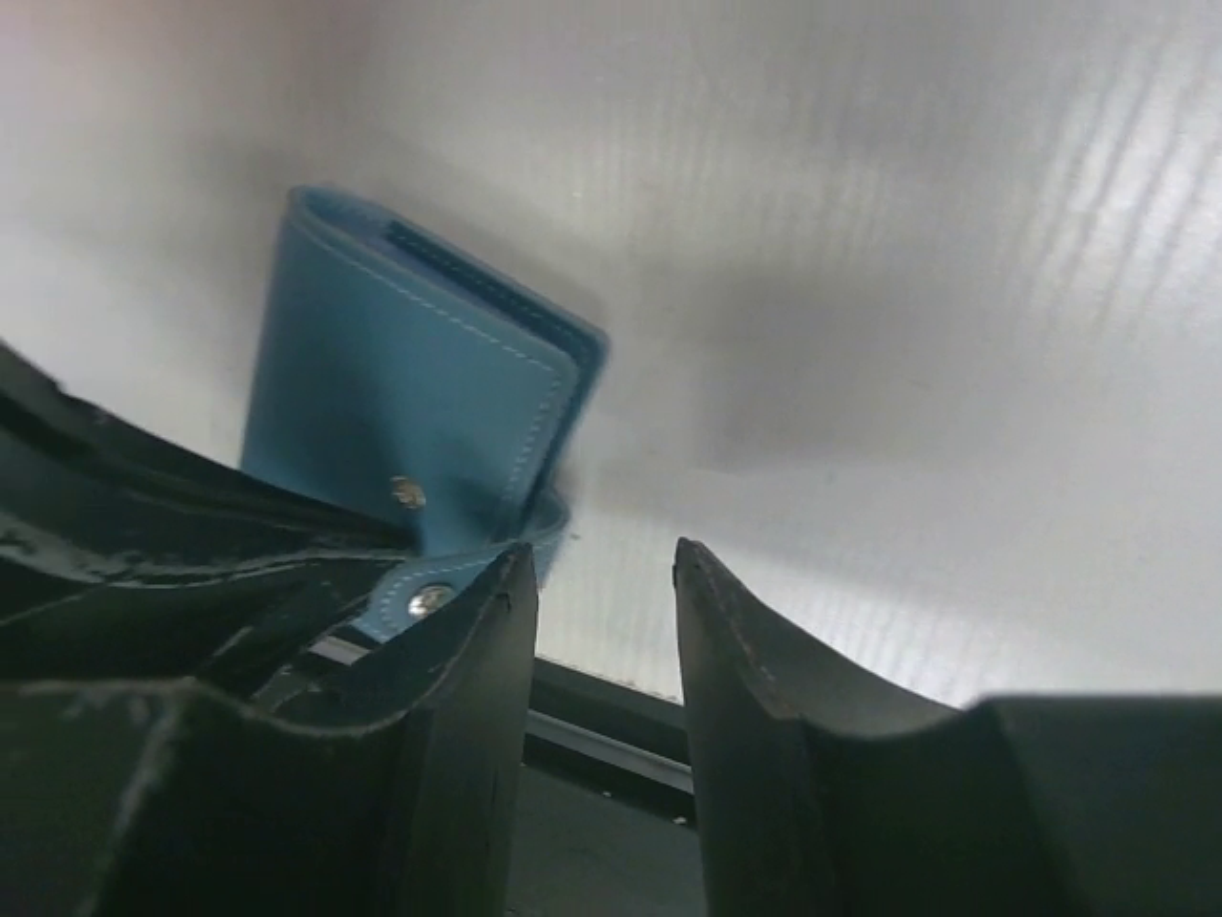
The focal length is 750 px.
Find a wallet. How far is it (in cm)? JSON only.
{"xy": [422, 390], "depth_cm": 17.4}
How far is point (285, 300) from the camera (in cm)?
17.7
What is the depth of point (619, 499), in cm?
18.3
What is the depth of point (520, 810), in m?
0.236
